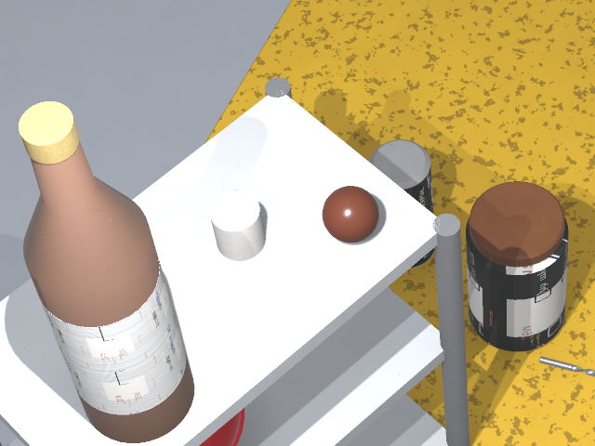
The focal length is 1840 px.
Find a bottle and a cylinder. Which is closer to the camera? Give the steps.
Bottle: at (102, 288), depth ≈ 106.8 cm
Cylinder: at (238, 225), depth ≈ 126.6 cm
Comparison: 106.8 < 126.6
Closer to the camera: bottle
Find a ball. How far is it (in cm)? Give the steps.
Pixel: (350, 214)
Edge pixels: (330, 234), (370, 194)
Size in the image = √((370 - 330)² + (234 - 194)²) = 57 px
Physical size ≈ 3.9 cm
Depth = focal length · physical size / size in the image = 1840 · 3.9 / 57 = 125.9 cm
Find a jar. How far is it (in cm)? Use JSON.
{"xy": [517, 266], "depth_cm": 150.9}
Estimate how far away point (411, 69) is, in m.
1.814
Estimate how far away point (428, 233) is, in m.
1.293
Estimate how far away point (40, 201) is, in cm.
105.0
